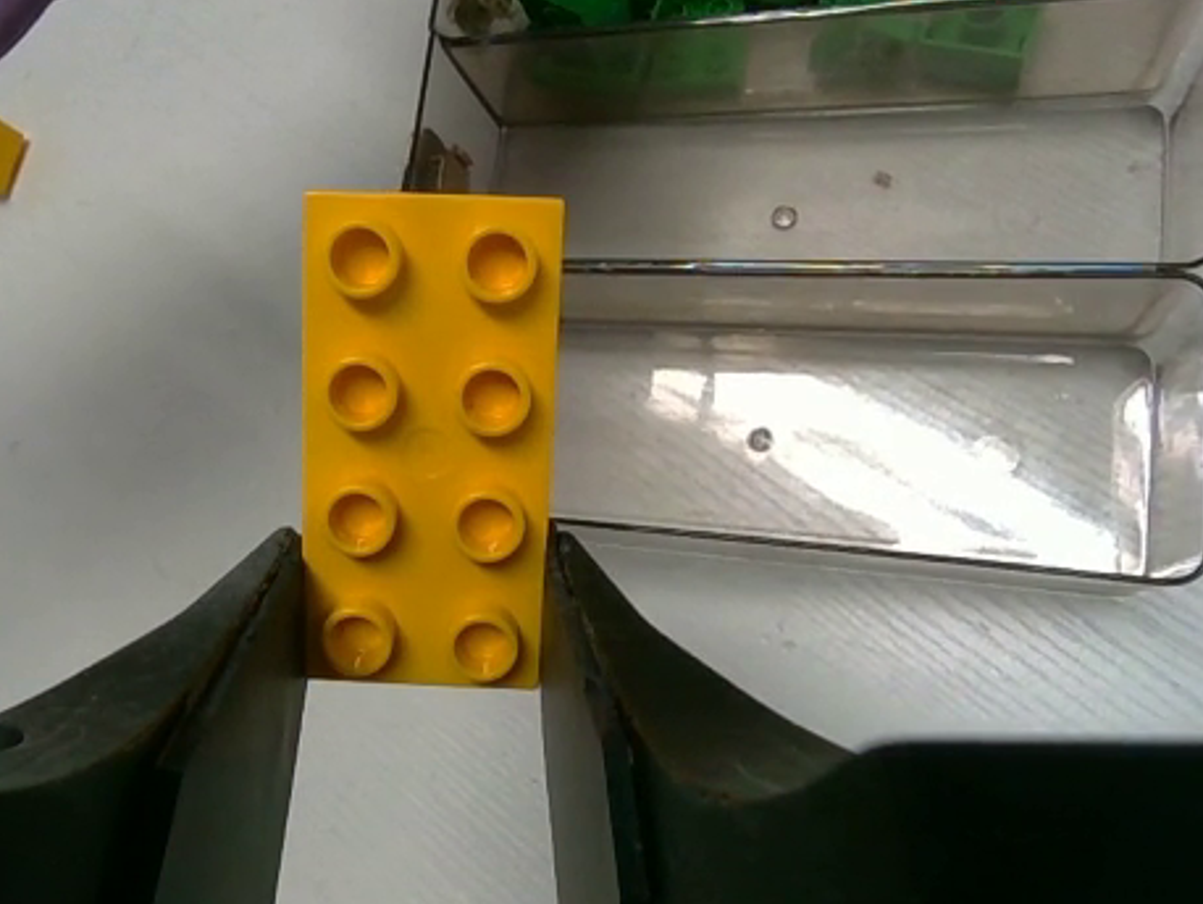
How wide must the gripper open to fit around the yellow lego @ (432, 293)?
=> That'd be about 31 mm.
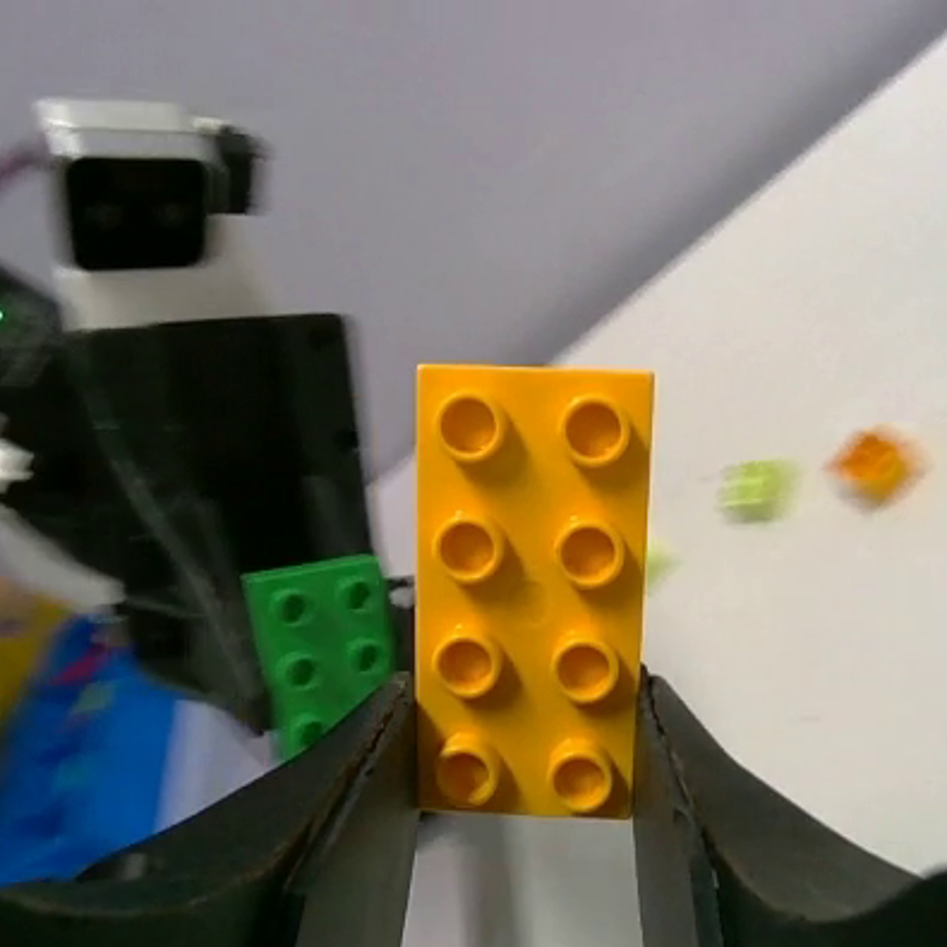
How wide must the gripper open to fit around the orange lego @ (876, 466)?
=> That'd be about 37 mm.
